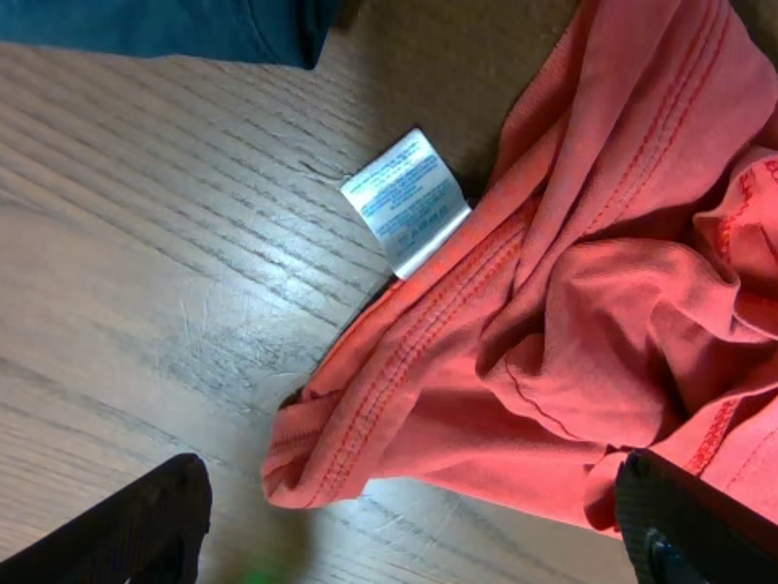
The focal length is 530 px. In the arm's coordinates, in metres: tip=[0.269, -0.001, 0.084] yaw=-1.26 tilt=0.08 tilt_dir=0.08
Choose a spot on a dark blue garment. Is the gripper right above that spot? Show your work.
Dark blue garment: pixel (253, 31)
Where the gripper would land: (407, 307)
Gap right in the picture ≈ -0.037 m
Gap up in the picture ≈ 0.078 m
Picture right, in the arm's axes = (cos(yaw), sin(yaw)) = (cos(-1.26), sin(-1.26)) = (0.306, -0.952)
Picture up, in the arm's axes = (-sin(yaw), cos(yaw)) = (0.952, 0.306)
Move = gap right × picture right + gap up × picture up = -0.037 × (0.306, -0.952) + 0.078 × (0.952, 0.306) = (0.063, 0.059) m
Goal = tip + move = (0.269, -0.001) + (0.063, 0.059) = (0.332, 0.058) m
Length of the move = √(0.063² + 0.059²) = 0.086 m
Lined up (within 0.02 m)? 0.086 ≥ 0.02, so no
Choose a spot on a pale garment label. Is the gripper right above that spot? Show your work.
Pale garment label: pixel (404, 195)
Where the gripper would land: (407, 307)
Gap right in the picture ≈ -0.001 m
Gap up in the picture ≈ 0.033 m
Picture right, in the arm's axes = (cos(yaw), sin(yaw)) = (cos(-1.26), sin(-1.26)) = (0.306, -0.952)
Picture up, in the arm's axes = (-sin(yaw), cos(yaw)) = (0.952, 0.306)
Move = gap right × picture right + gap up × picture up = -0.001 × (0.306, -0.952) + 0.033 × (0.952, 0.306) = (0.031, 0.011) m
Goal = tip + move = (0.269, -0.001) + (0.031, 0.011) = (0.300, 0.010) m
Length of the move = √(0.031² + 0.011²) = 0.033 m
Lined up (within 0.02 m)? 0.033 ≥ 0.02, so no
